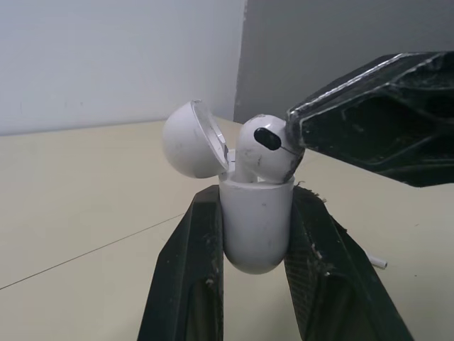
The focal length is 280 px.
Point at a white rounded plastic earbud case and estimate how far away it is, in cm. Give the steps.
Pixel: (257, 206)
Opposite edges: (189, 101), (283, 256)
Apparent size = √((283 − 189)² + (256 − 101)²) = 181 px
True size ≈ 4.9 cm
Distance from the camera = focal length × true size ÷ apparent size = 280 × 4.9 ÷ 181 = 7.6 cm
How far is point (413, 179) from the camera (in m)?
0.06
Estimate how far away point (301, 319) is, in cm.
6.9
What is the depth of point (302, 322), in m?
0.07
